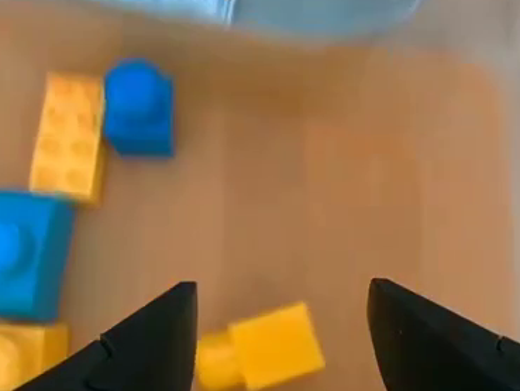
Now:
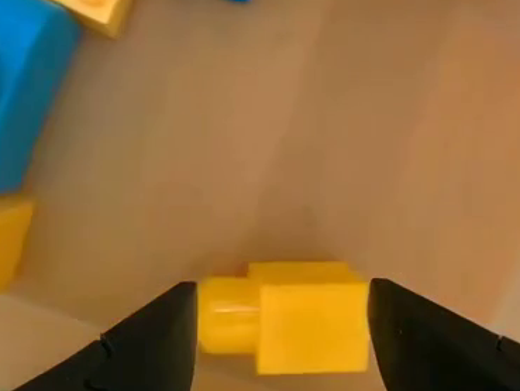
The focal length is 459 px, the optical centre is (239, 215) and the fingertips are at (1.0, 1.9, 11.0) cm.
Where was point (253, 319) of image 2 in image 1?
[234, 352]
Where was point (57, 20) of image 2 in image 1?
[60, 205]
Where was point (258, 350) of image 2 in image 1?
[243, 373]
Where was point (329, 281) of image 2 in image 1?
[278, 311]
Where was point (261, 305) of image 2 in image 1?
[235, 339]
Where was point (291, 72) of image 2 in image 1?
[215, 190]
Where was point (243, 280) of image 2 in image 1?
[223, 333]
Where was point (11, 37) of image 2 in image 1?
[36, 221]
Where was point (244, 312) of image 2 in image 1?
[228, 353]
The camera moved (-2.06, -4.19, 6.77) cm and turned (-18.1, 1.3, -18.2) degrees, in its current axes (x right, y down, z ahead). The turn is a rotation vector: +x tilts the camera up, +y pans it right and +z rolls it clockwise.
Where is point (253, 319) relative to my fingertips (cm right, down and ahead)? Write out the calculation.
In image 1: (234, 352)
Lens distortion: small
Corrected for the turn = (234, 352) rotated by (18.1, -1.3, 18.2) degrees = (206, 196)
Shift in y = 196 - 319 = -123 px
Pixels from centre = 196 - 215 = -19 px
Depth = (focal length * move down - pixels from centre * move ahead) / shift = (459 * (-4.19) - (-19) * 6.77) / (-123) = (-1923.21 - (-128.63)) / (-123) = -1794.58 / (-123) = 14.6 cm
Right of the camera = (x - centre x) * depth / focal length = (253 - 239) * 14.6 / 459 = 0.4 cm
Down from the camera = (y - centre y) * depth / focal length = (319 - 215) * 14.6 / 459 = 3.3 cm
Offset = (right, down, depth) - fingertips = (0.4, 3.3, 14.6) - (1.0, 1.9, 11.0) = (-0.6, 1.4, 3.6) cm
Between the fingers? no
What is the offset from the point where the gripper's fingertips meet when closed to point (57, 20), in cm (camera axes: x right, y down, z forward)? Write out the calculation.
In image 1: (60, 205)
Lens distortion: small
Corrected for the turn = (60, 205) rotated by (18.1, -1.3, 18.2) degrees = (71, -9)
Shift in y = -9 - 20 = -29 px
Pixels from centre = -9 - 215 = -224 px
Depth = (focal length * move down - pixels from centre * move ahead) / shift = (459 * (-4.19) - (-224) * 6.77) / (-29) = (-1923.21 - (-1516.48)) / (-29) = -406.73 / (-29) = 14.0 cm
Right of the camera = (x - centre x) * depth / focal length = (57 - 239) * 14.0 / 459 = -5.6 cm
Down from the camera = (y - centre y) * depth / focal length = (20 - 215) * 14.0 / 459 = -5.9 cm
Offset = (right, down, depth) - fingertips = (-5.6, -5.9, 14.0) - (1.0, 1.9, 11.0) = (-6.6, -7.8, 3.0) cm
Between the fingers? no
